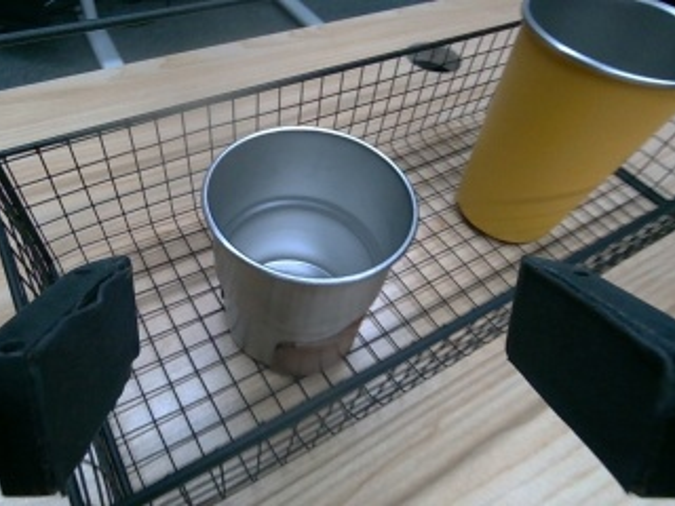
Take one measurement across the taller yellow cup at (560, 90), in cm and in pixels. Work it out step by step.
Physical size ~ 7.5 cm
Edges: (517, 40), (623, 162)
Apparent size = sqrt((623 - 517)**2 + (162 - 40)**2) = 162 px
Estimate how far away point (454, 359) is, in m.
0.222
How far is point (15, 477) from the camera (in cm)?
6.4
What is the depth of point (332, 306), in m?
0.162
